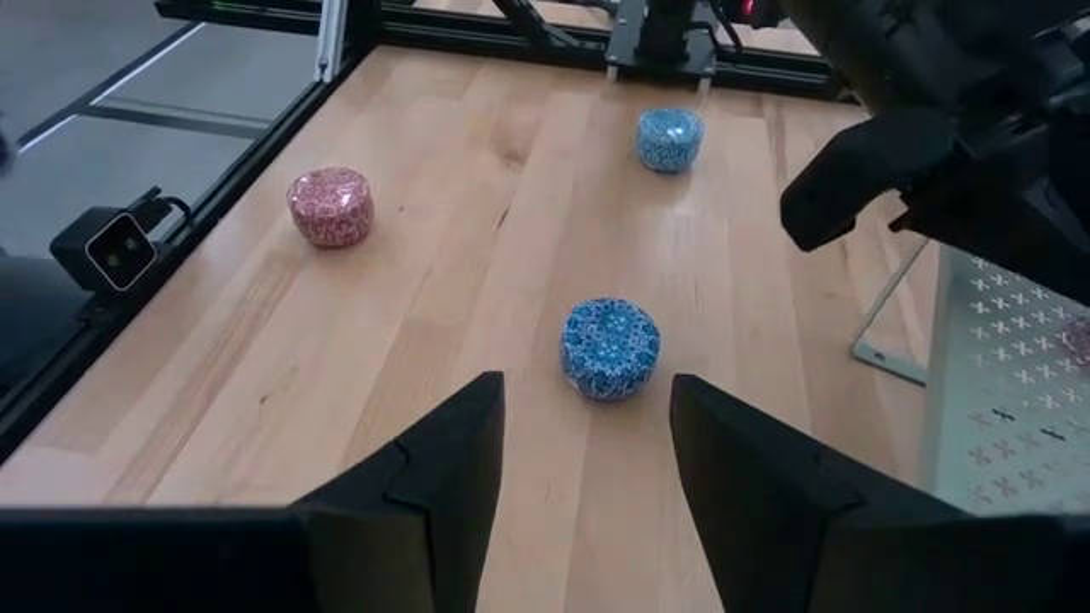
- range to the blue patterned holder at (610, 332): 34.5 cm.
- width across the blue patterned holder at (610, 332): 5.9 cm.
